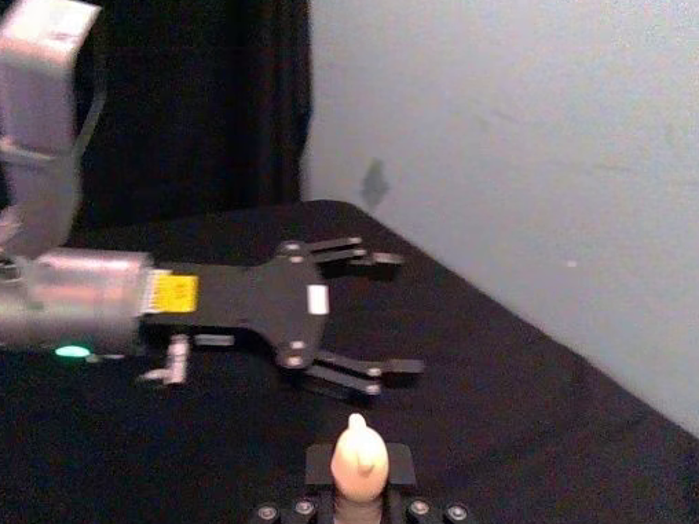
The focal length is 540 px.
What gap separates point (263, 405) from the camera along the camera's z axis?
40.9cm

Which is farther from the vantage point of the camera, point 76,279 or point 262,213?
point 262,213

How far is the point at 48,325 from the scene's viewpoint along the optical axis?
0.846 feet

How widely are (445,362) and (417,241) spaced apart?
0.805 feet

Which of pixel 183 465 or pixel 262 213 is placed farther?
pixel 262 213

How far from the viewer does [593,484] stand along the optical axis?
0.356 meters

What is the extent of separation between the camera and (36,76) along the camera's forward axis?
0.167 meters

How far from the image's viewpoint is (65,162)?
0.202m

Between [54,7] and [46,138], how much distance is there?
0.042 m

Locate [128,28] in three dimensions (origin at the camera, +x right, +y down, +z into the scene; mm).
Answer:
(-308, -326, 758)

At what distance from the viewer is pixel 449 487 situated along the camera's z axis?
13.71 inches

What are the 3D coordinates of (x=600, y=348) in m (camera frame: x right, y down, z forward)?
(0.220, 0.077, 0.477)

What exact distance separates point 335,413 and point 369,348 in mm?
93

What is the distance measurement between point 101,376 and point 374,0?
0.539m

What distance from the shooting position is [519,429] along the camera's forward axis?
40.0 centimetres

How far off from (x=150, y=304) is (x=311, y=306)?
8.4cm

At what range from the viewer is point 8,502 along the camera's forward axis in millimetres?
310

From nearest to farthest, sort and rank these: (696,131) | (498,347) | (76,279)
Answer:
(76,279) < (696,131) < (498,347)

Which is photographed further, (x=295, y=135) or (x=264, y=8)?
(x=295, y=135)

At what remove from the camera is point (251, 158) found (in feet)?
2.940

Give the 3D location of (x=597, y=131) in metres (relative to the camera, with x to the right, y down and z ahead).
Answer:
(0.201, -0.105, 0.448)

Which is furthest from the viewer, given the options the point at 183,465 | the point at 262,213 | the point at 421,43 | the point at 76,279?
the point at 262,213

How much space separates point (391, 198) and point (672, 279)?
0.379 meters
